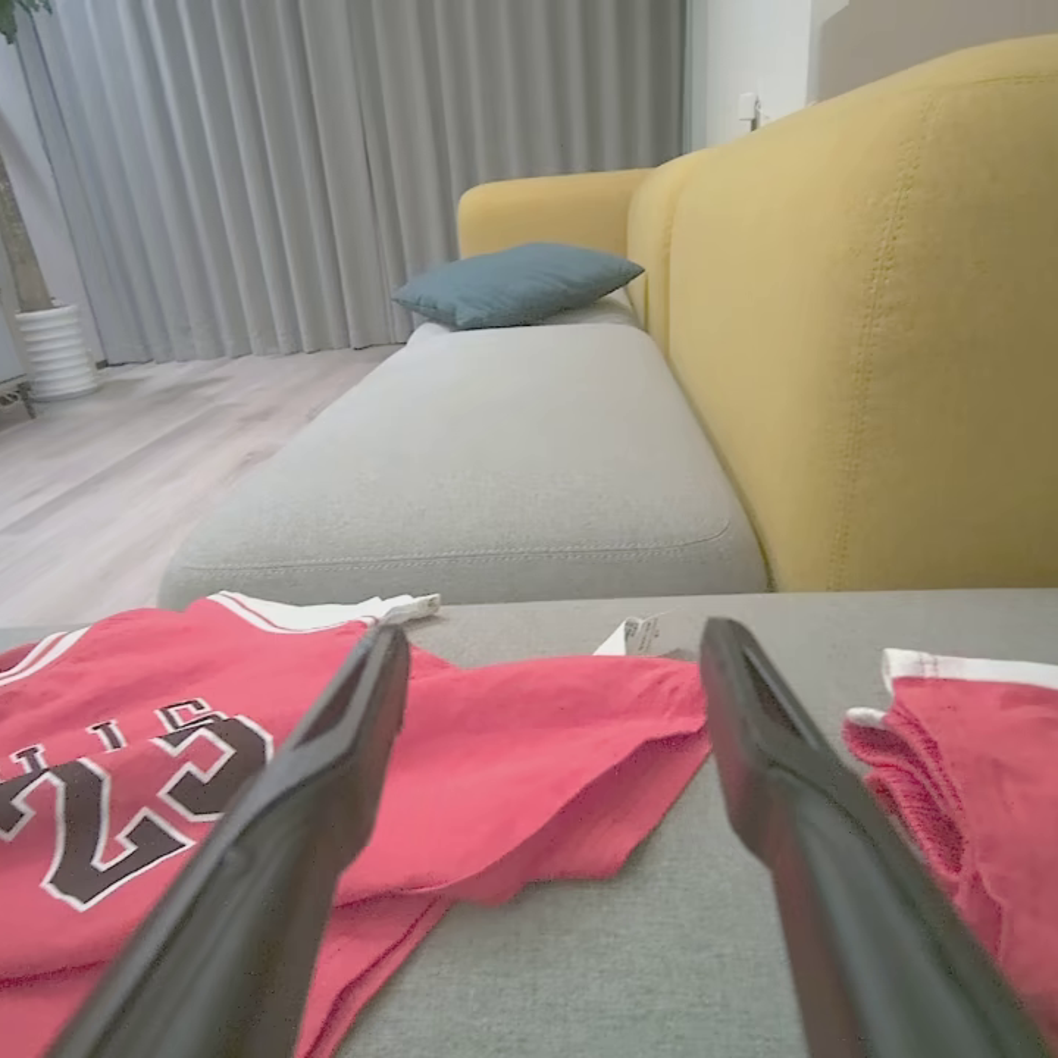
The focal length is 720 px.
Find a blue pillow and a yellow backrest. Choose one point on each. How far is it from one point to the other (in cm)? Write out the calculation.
Blue pillow: at (534, 281), depth ≈ 161.5 cm
Yellow backrest: at (985, 266), depth ≈ 43.9 cm
Offset in the image plane ≈ 56.9 cm
Depth offset = 161.5 − 43.9 = 117.6 cm
Distance = √(offset in the image plane² + depth offset²) = √(56.9² + 117.6²) = 130.6 cm
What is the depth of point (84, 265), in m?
3.55
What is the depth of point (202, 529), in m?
0.68
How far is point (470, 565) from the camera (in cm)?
61.5
